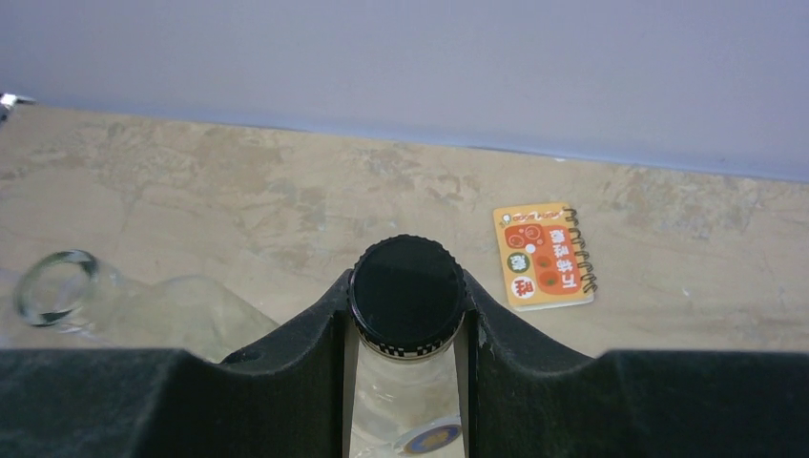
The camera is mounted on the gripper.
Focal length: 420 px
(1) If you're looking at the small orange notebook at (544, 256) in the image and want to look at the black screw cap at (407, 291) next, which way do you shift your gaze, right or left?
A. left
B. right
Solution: A.
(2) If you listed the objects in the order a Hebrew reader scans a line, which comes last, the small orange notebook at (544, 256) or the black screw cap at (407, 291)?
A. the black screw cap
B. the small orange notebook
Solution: A.
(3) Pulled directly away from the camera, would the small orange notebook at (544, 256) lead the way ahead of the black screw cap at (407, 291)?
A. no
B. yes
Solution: B.
